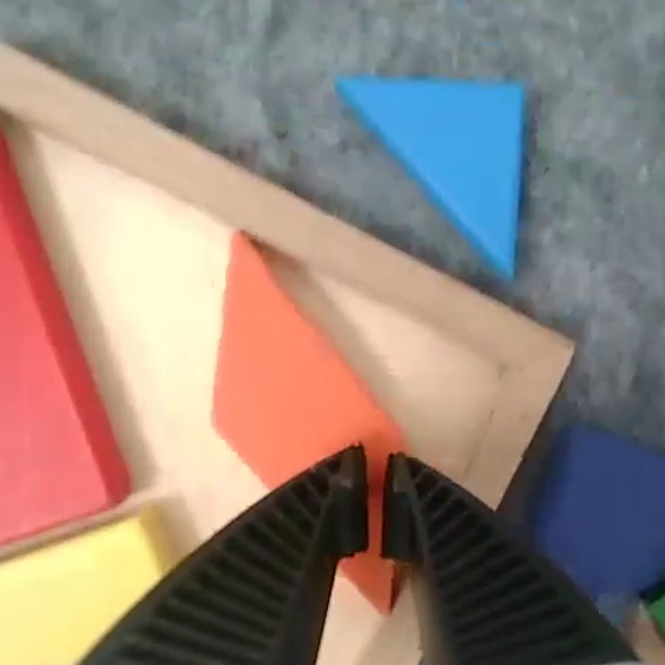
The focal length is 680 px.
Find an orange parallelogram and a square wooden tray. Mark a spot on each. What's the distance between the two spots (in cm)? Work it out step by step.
Orange parallelogram: at (294, 397), depth ≈ 12.8 cm
Square wooden tray: at (527, 361), depth ≈ 12.6 cm
Offset in the image plane ≈ 4.4 cm
Depth offset = 12.8 - 12.6 = 0.2 cm
Straight-line distance = sqrt(offset in the image plane^2 + depth offset^2) = sqrt(4.4^2 + 0.2^2) = 4.4 cm
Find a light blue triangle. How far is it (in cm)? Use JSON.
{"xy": [443, 134], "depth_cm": 12.1}
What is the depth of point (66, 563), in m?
0.12
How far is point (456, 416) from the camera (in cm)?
13.1
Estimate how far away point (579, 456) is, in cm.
12.6
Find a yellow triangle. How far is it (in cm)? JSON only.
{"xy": [30, 602], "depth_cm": 12.4}
